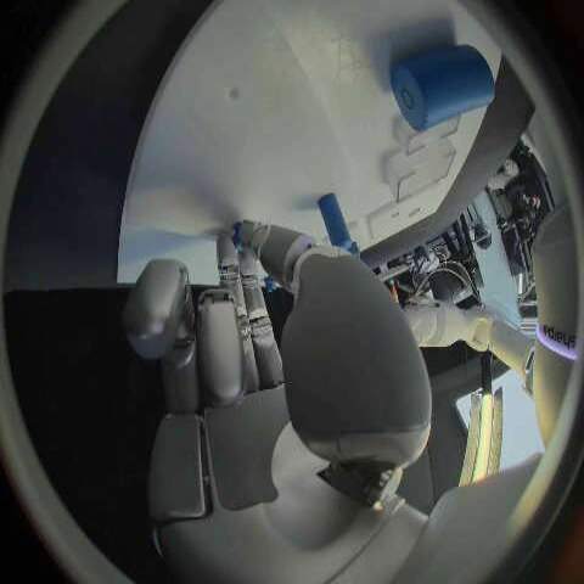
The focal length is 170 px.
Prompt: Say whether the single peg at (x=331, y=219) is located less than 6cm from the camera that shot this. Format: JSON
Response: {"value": false}

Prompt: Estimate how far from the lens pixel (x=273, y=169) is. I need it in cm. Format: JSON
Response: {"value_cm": 9.5}

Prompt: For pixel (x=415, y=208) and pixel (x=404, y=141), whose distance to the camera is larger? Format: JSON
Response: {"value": "pixel (x=415, y=208)"}

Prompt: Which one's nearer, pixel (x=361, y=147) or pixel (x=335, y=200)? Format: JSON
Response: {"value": "pixel (x=361, y=147)"}

